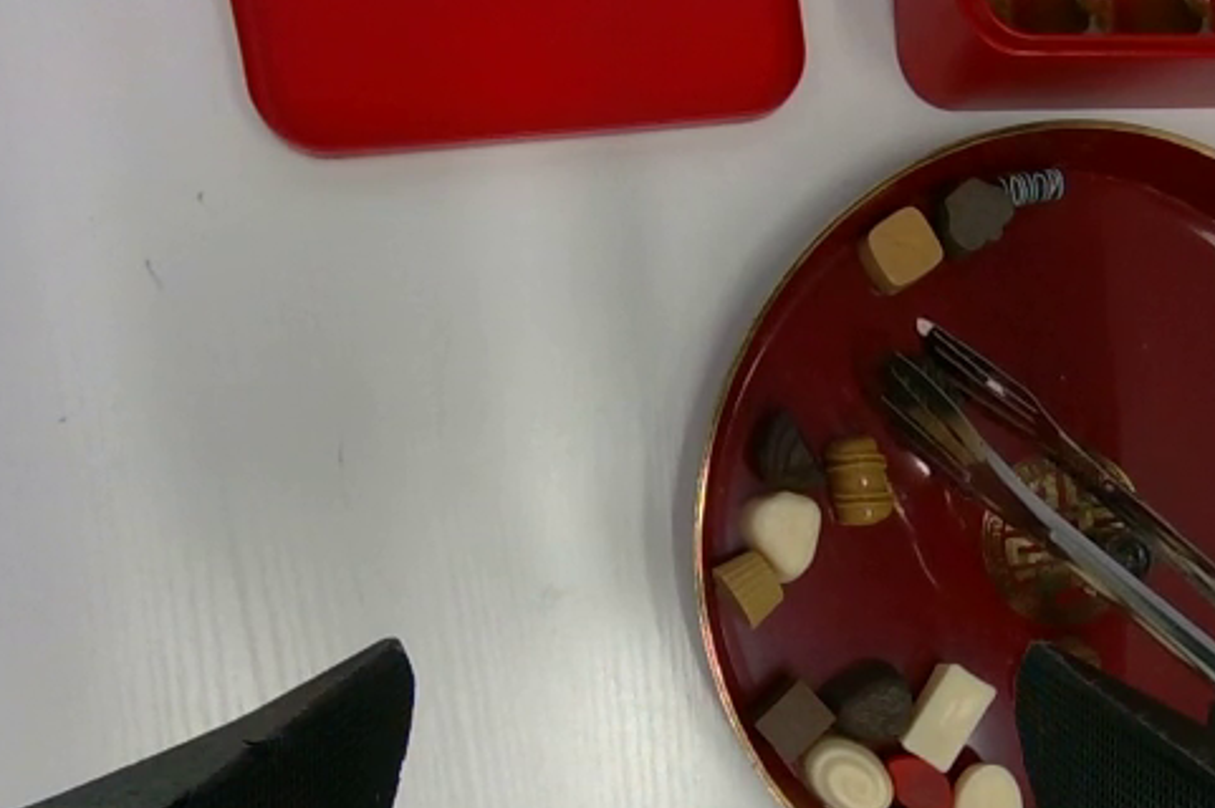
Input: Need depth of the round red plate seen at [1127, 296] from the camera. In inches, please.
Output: 15.1 inches
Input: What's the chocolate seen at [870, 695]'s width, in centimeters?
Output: 2.9 centimeters
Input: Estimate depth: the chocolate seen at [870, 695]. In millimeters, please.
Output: 358 millimeters
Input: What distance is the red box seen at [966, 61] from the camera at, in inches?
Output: 13.1 inches
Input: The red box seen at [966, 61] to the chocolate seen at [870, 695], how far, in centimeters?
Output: 22.1 centimeters
